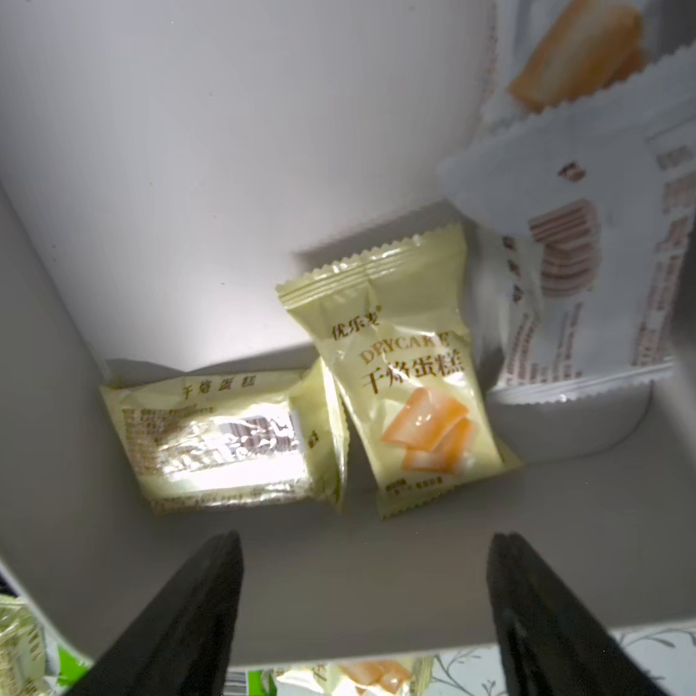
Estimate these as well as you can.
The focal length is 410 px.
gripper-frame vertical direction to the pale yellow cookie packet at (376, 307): Up.
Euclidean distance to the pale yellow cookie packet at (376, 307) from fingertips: 0.058 meters.
